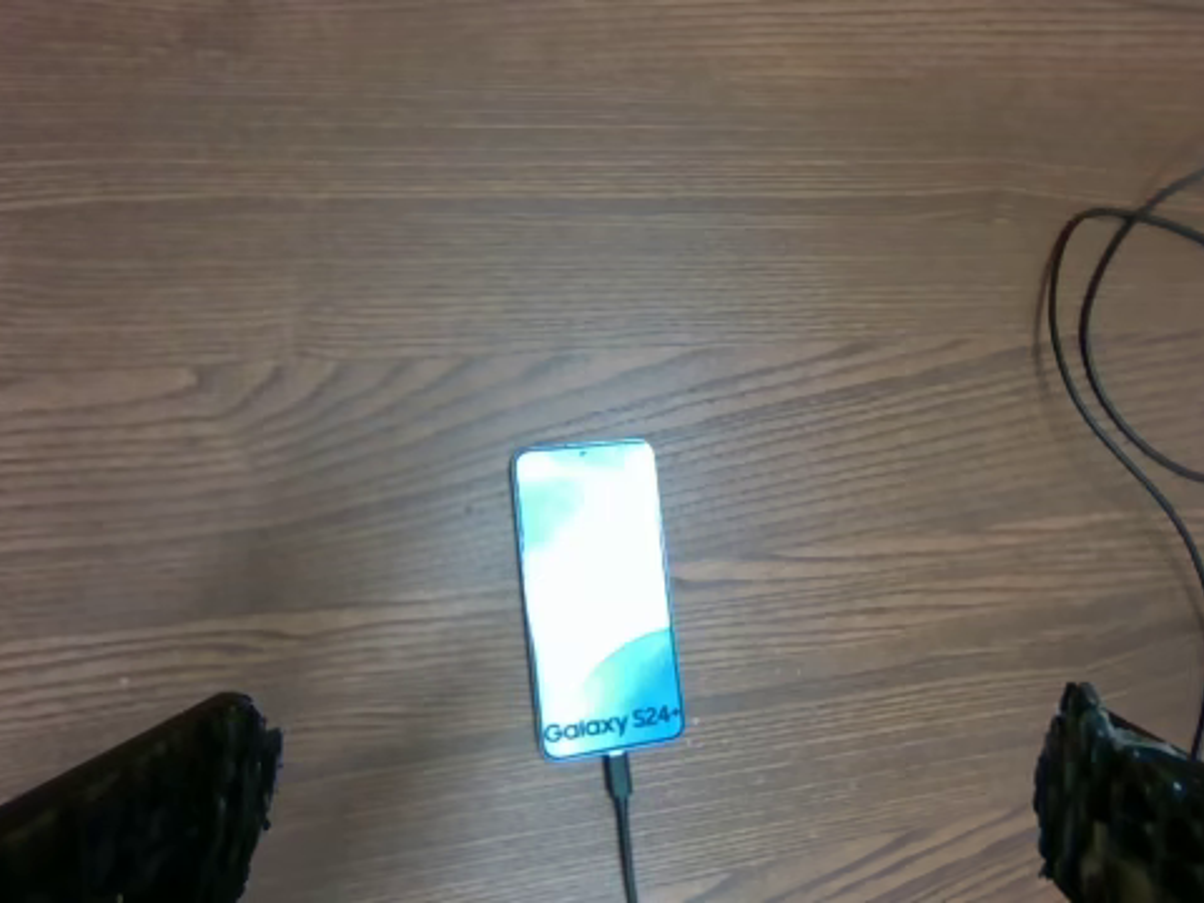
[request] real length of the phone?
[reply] Maybe 15.8 centimeters.
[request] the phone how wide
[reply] Best guess: 7.4 centimeters.
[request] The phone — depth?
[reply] Roughly 42.4 centimeters.
